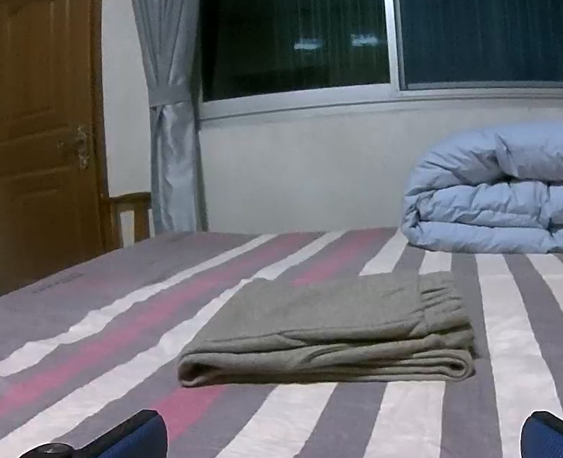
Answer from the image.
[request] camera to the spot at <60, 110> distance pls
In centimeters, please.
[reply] 225 cm
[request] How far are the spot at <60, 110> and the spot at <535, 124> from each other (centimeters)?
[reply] 199 cm
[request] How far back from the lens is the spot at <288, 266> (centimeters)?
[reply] 105 cm
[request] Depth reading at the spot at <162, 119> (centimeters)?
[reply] 206 cm
